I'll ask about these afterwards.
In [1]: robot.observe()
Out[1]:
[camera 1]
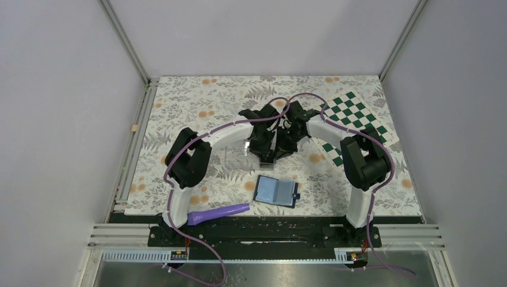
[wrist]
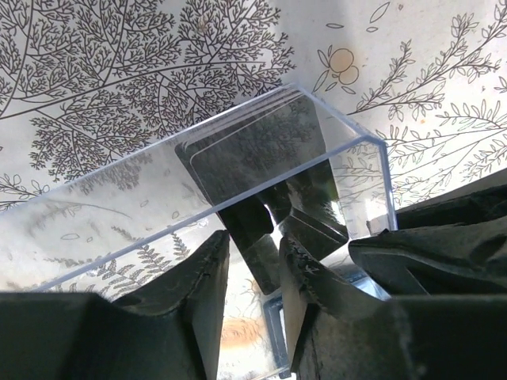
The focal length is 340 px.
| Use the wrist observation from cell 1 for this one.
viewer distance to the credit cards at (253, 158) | 14.3 cm |
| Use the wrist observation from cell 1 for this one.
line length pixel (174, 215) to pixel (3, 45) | 9.7 cm |
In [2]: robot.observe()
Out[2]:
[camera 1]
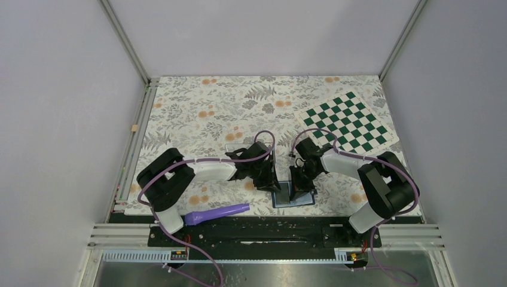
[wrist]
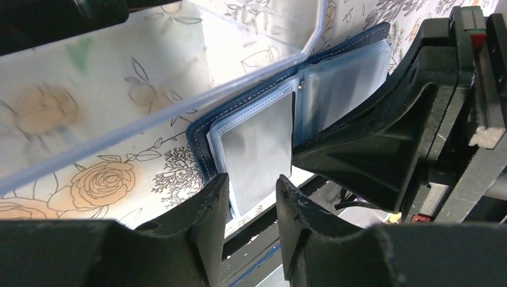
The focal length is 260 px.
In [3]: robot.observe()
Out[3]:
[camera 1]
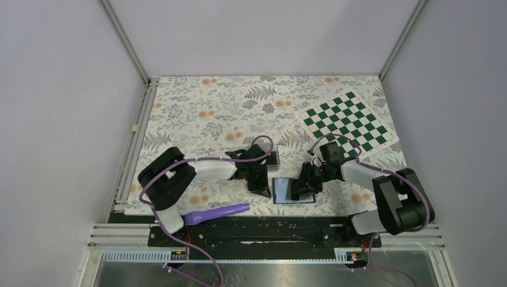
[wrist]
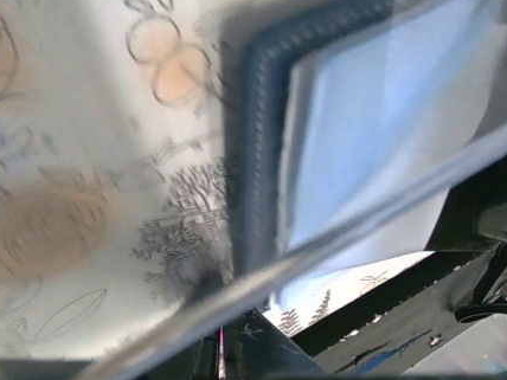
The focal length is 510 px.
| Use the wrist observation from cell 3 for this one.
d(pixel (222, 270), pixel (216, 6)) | 7.9 cm |
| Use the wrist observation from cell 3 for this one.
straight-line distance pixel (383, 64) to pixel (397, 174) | 3.8 cm |
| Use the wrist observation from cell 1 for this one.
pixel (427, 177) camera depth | 18.1 cm |
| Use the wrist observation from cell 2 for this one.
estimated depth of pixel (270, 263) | 32.0 cm |
